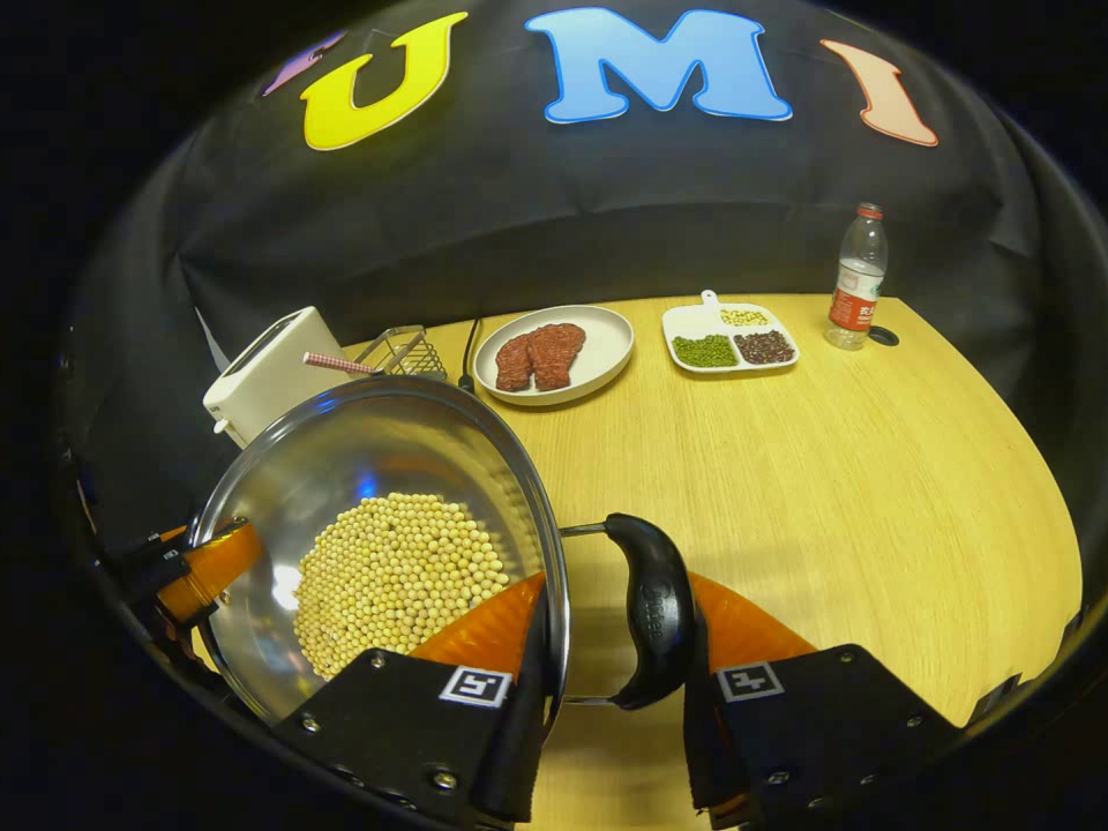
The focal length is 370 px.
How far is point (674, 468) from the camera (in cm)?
32.2
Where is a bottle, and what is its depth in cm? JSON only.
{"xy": [861, 249], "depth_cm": 30.8}
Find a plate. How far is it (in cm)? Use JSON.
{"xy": [605, 353], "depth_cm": 45.6}
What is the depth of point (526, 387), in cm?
42.8
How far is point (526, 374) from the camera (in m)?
0.43
